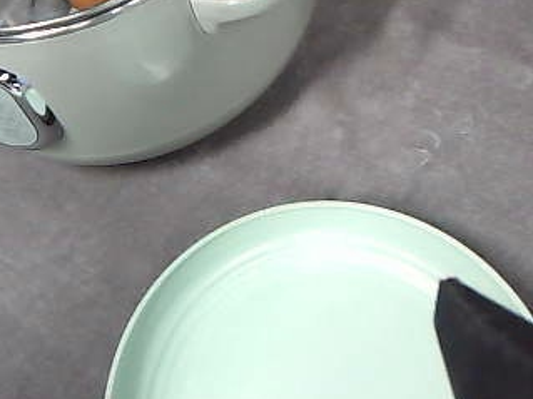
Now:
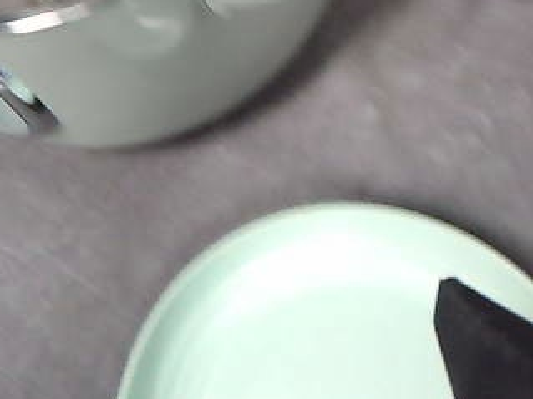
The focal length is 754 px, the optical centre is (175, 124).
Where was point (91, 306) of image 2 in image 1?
[84, 307]
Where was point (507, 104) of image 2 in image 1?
[455, 125]
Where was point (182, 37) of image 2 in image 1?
[176, 49]
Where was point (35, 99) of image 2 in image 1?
[47, 108]
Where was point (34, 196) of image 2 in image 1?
[34, 213]
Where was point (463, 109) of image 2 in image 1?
[418, 130]
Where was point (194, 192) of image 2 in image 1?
[182, 205]
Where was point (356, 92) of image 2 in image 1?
[326, 118]
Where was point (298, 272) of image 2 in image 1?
[275, 266]
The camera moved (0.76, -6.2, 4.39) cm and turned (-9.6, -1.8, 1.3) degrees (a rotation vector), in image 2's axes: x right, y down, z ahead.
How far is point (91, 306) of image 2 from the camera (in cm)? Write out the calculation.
Match in image 1: (84, 307)
Lens distortion: small
Corrected for the turn = (84, 307) rotated by (9.6, 1.8, -1.3) degrees = (113, 179)
Shift in y = 179 - 306 = -127 px
Pixels from centre = 179 - 124 = 55 px
Depth = (focal length × move down - pixels from centre × move ahead) / shift = (754 × (-6.2) - 55 × 4.39) / (-127) = (-4674.8 - 241.45) / (-127) = -4916.25 / (-127) = 38.7 cm
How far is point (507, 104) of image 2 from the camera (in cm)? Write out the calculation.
Match in image 1: (455, 125)
Lens distortion: small
Corrected for the turn = (455, 125) rotated by (9.6, 1.8, -1.3) degrees = (485, -10)
Shift in y = -10 - 104 = -114 px
Pixels from centre = -10 - 124 = -134 px
Depth = (focal length × move down - pixels from centre × move ahead) / shift = (754 × (-6.2) - (-134) × 4.39) / (-114) = (-4674.8 - (-588.26)) / (-114) = -4086.54 / (-114) = 35.8 cm
